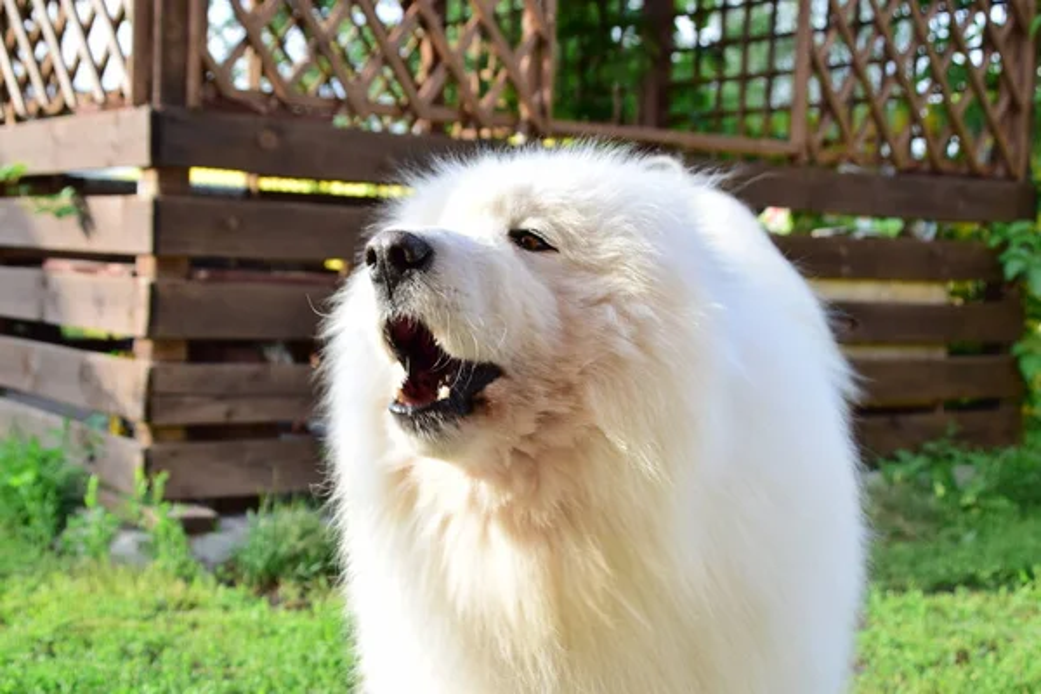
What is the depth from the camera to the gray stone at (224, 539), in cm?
490.6
